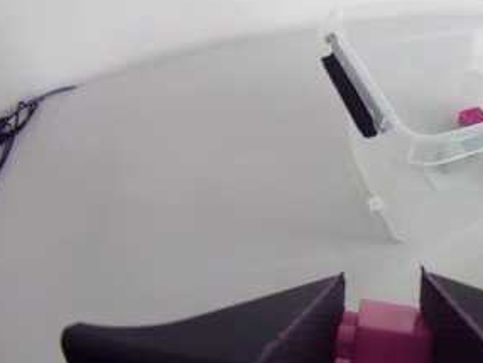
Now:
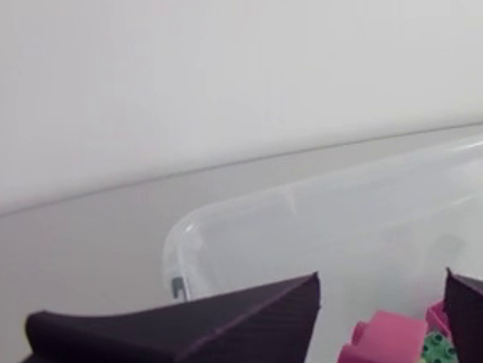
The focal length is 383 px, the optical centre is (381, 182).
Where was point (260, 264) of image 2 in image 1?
[367, 47]
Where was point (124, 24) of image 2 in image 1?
out of view
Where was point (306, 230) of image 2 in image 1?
[393, 30]
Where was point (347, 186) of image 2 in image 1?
[417, 8]
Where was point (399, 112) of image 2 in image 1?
out of view
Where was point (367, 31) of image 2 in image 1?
out of view
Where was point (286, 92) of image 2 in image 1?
out of view
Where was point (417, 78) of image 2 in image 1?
out of view
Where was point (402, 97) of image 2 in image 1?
out of view
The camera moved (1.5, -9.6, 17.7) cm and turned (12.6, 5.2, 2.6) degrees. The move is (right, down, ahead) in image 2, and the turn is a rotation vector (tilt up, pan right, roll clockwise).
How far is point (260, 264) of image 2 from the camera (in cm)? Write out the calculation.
In image 1: (367, 47)
Lens distortion: too large to triangulate
Depth by eye ≈ 20.2 cm
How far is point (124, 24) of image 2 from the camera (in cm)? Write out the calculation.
In image 1: out of view, so can't triangulate
Depth by eye ≈ 32.2 cm
